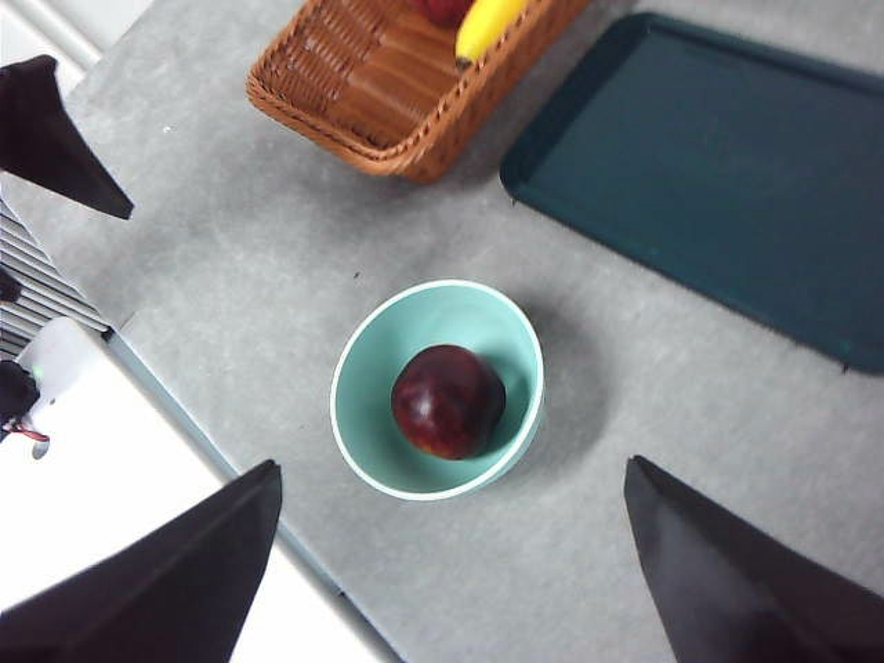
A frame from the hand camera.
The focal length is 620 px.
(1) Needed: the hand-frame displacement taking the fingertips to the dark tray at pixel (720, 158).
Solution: 15.8 cm to the right, 3.3 cm up, 27.8 cm forward
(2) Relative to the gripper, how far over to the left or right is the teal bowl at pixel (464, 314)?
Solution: 0.6 cm to the right
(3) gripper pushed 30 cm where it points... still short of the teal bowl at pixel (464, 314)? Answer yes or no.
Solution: no
